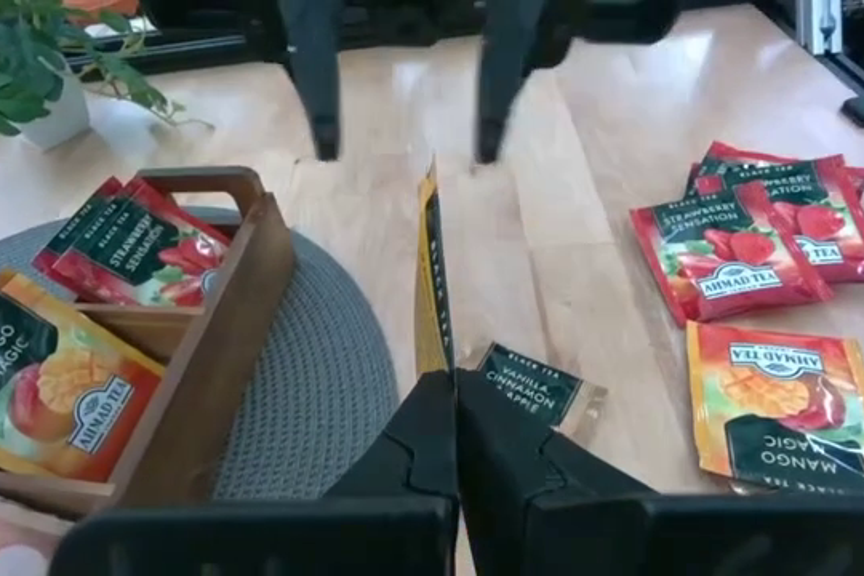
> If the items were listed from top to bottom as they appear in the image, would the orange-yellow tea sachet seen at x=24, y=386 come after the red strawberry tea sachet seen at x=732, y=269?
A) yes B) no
A
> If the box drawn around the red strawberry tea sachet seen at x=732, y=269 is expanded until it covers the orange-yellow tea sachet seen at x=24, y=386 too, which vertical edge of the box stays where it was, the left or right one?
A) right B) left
A
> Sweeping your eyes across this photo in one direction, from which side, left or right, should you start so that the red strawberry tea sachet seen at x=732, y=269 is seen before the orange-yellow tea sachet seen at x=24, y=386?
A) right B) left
A
